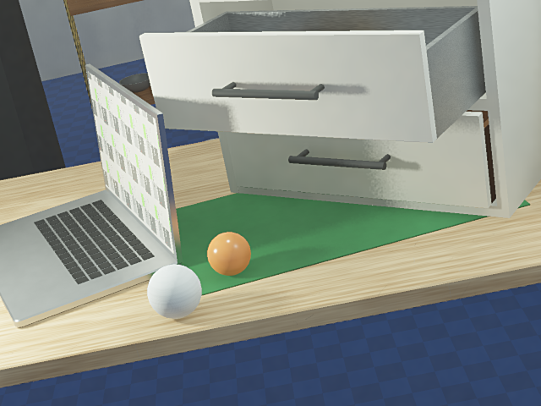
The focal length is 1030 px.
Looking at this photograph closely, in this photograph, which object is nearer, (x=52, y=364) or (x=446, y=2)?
(x=52, y=364)

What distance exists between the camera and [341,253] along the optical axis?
4.440 ft

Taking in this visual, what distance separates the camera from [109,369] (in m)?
2.368

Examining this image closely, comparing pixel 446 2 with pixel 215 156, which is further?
pixel 215 156

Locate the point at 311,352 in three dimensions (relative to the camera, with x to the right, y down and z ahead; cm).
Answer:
(9.1, 33.1, 227.8)

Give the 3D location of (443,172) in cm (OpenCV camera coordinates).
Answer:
(23.1, -4.1, 136.9)

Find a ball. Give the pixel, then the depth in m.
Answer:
[174,291], 1.239 m

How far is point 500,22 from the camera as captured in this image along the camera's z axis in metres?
1.277

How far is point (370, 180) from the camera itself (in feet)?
4.722

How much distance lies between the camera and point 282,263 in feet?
4.453

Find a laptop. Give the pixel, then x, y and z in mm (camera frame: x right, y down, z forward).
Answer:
(94,226), at (-265, 35, 1553)

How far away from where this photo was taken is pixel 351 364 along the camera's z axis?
2.206 m

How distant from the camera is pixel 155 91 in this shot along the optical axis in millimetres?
1395

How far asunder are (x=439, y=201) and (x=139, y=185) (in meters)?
0.425

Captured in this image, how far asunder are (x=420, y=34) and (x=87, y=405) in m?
1.390

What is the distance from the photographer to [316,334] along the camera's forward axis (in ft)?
7.682

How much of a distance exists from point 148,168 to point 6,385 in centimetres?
34.6

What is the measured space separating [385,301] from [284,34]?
0.346 metres
